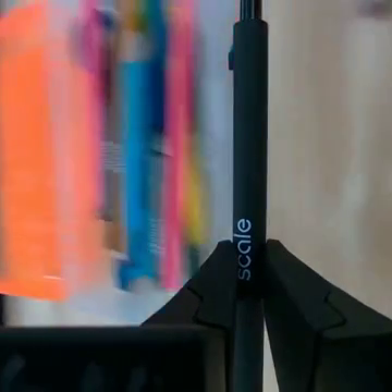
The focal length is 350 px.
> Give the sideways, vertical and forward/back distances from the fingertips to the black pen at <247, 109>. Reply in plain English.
0.2 cm left, 4.5 cm up and 0.7 cm forward.
